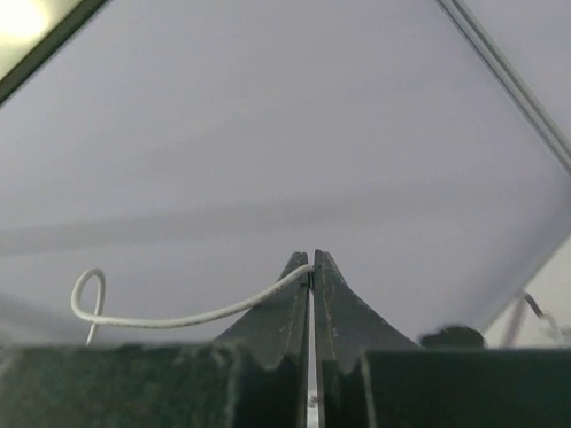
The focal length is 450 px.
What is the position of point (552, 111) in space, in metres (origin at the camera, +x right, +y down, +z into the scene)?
(0.540, -0.207, 0.864)

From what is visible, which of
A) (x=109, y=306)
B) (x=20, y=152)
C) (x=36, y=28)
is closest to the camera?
(x=20, y=152)

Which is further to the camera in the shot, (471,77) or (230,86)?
(471,77)

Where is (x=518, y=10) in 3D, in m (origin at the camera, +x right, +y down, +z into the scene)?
(0.393, -0.343, 0.719)

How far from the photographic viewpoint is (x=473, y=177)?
2.970ft

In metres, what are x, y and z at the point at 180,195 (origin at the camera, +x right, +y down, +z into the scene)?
(-0.185, -0.033, 0.811)

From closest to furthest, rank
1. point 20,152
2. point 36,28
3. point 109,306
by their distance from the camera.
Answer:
1. point 20,152
2. point 109,306
3. point 36,28

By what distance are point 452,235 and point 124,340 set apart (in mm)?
671

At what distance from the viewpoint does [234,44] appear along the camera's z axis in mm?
781

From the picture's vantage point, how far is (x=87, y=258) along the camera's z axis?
0.803m

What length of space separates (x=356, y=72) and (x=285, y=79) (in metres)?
0.136

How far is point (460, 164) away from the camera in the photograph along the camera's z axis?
895mm

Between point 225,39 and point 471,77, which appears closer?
point 225,39

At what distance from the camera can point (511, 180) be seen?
0.923 m

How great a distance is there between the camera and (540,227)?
95.5 centimetres

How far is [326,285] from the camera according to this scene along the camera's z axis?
0.358 feet

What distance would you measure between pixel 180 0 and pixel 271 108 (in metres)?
0.232

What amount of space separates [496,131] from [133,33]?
716mm

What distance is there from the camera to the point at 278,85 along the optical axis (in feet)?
2.643

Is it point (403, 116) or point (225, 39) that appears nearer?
point (225, 39)

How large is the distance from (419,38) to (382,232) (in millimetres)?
383

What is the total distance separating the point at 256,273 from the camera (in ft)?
2.820

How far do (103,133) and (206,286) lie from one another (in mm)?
322
